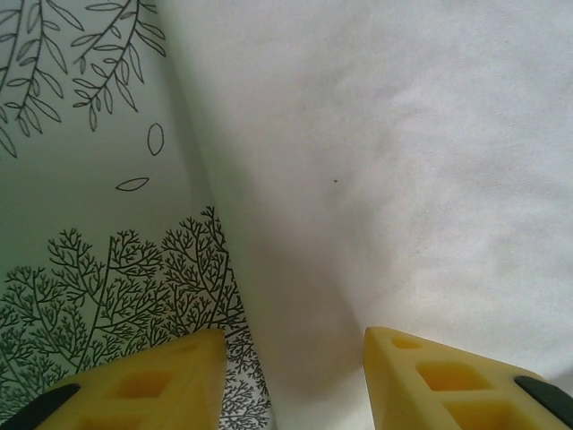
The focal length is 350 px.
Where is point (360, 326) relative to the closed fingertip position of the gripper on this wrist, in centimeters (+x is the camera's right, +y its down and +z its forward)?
(1.8, -0.3, 0.5)

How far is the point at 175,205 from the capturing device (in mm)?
87

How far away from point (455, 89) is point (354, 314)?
0.066 meters

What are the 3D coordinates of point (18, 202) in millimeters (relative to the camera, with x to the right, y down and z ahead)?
(-64, -3, 82)

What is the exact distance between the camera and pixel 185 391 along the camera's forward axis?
0.062 meters

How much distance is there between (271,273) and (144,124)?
0.160 ft

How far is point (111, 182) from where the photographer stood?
0.084 meters

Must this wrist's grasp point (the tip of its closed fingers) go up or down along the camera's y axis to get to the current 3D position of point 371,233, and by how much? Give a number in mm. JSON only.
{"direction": "up", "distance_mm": 30}

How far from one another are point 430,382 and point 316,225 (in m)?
0.044

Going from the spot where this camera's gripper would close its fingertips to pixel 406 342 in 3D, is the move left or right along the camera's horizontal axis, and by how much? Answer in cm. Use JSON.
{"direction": "right", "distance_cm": 2.5}

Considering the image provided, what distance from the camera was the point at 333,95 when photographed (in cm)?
8.7

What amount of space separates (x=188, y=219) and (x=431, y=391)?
0.065 metres

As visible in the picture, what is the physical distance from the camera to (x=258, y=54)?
0.272 ft

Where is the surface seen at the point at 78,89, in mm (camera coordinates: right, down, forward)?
(-48, -29, 79)

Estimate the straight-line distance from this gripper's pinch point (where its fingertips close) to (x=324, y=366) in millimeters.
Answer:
14

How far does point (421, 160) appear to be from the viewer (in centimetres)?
9.3

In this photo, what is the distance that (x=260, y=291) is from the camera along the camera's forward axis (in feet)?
0.306

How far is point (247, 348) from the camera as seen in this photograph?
96mm

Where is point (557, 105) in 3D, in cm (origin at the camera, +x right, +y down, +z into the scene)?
(7.4, -3.0, 9.5)

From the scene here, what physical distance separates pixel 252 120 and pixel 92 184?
4.1 centimetres

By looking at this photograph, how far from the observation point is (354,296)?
97 millimetres
